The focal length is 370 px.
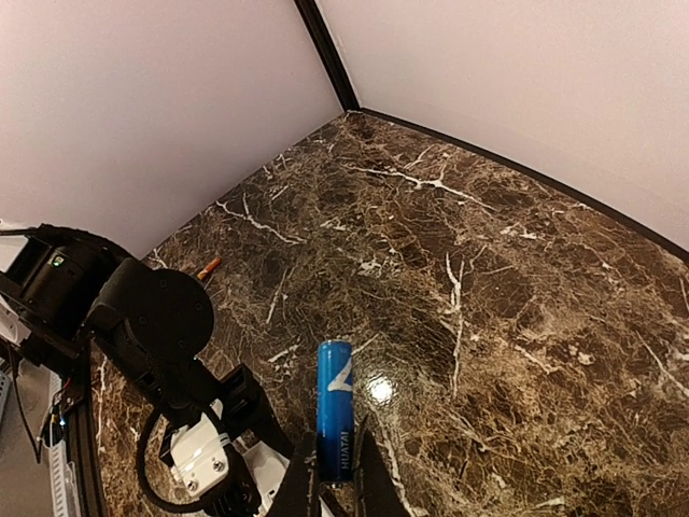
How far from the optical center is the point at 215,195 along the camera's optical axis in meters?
0.749

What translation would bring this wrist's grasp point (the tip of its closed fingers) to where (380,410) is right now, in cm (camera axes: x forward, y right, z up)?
(22.6, 4.2, -8.8)

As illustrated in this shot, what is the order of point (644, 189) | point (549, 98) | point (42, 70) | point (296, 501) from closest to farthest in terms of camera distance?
point (296, 501) < point (644, 189) < point (549, 98) < point (42, 70)

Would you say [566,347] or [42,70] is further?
[42,70]

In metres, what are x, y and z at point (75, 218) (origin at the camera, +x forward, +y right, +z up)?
(0.613, -0.518, 0.083)

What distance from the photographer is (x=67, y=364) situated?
0.507 m

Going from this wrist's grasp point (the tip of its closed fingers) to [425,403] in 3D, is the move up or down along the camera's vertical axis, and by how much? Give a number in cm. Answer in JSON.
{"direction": "down", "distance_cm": 7.7}

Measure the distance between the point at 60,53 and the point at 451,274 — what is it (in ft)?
2.374

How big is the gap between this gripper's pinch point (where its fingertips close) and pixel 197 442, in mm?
188

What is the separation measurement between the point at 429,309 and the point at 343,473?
303 millimetres

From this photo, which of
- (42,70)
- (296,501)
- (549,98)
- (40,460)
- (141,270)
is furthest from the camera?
(42,70)

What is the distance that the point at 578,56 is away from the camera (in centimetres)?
28.8

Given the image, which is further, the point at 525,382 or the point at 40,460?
the point at 40,460

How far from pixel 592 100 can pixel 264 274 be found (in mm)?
469

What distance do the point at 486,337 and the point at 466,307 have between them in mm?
40

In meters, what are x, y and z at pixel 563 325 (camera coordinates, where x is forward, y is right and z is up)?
(0.298, 0.216, -0.062)

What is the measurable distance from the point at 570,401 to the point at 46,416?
768 mm

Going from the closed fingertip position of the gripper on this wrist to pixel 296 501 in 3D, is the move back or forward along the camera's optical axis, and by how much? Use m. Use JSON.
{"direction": "back", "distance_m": 0.032}

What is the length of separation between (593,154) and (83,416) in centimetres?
80.0

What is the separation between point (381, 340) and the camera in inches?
14.55

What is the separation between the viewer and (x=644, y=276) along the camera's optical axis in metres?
0.285

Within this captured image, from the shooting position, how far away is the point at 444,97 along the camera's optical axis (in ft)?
1.746

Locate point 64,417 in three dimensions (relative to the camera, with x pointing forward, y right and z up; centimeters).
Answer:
(46.0, -44.9, -26.2)

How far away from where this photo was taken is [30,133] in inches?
19.35

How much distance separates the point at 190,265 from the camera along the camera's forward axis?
59.3cm

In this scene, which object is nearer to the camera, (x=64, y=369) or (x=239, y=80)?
(x=64, y=369)

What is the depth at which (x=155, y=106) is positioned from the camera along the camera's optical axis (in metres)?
0.603
